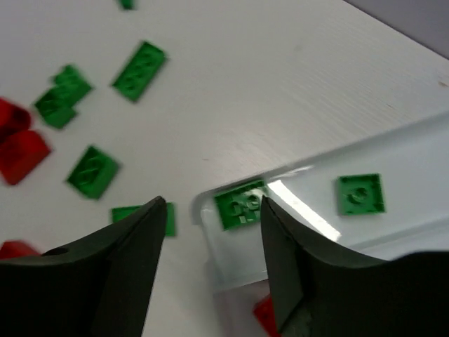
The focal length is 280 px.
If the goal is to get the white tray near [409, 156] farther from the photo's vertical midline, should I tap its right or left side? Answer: left
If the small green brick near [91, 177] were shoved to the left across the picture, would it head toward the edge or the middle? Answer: the edge
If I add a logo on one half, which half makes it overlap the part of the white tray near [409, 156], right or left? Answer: right
